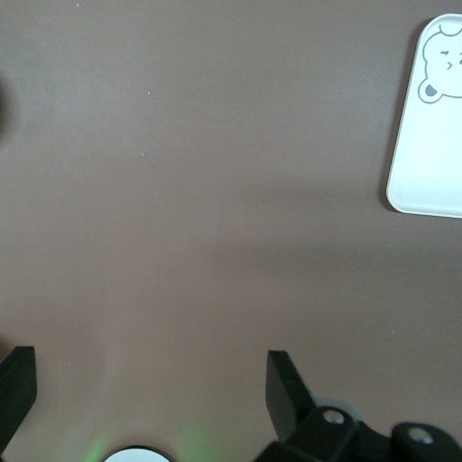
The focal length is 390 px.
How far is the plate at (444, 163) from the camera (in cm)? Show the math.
Physical size ≈ 27.5 cm
Opposite edges: (442, 15), (442, 215)
Apparent size = 215 − 15 = 200 px
Distance = focal length × physical size / apparent size = 390 × 27.5 / 200 = 53.6 cm
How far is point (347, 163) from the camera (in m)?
0.57
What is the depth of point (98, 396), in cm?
65.8
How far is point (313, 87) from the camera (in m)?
0.55
